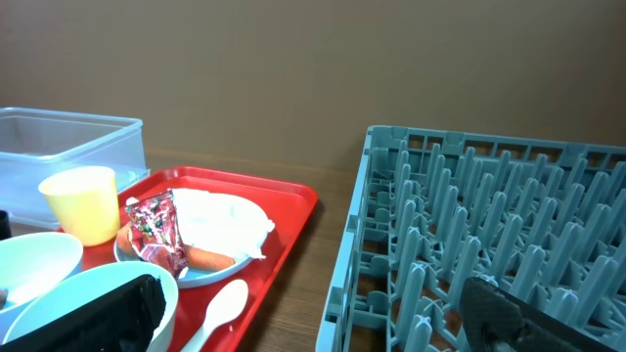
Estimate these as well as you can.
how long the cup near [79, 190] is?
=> 0.101 metres.
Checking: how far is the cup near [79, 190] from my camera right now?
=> 0.370 metres.
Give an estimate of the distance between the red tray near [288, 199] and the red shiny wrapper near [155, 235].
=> 0.218 metres.
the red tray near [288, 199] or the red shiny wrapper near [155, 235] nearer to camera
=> The red shiny wrapper.
